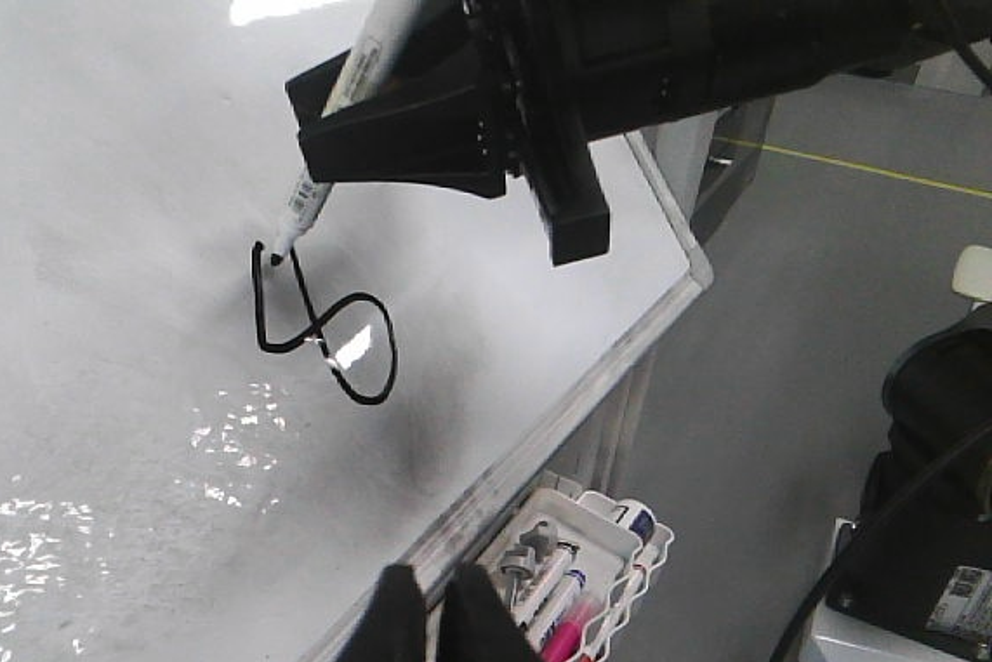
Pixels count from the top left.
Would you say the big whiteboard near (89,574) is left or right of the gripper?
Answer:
left
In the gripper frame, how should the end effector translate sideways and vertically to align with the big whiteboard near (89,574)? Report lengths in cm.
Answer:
10.7 centimeters left and 7.9 centimeters down
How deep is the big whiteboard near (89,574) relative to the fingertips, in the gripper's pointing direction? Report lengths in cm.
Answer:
13.6 centimeters
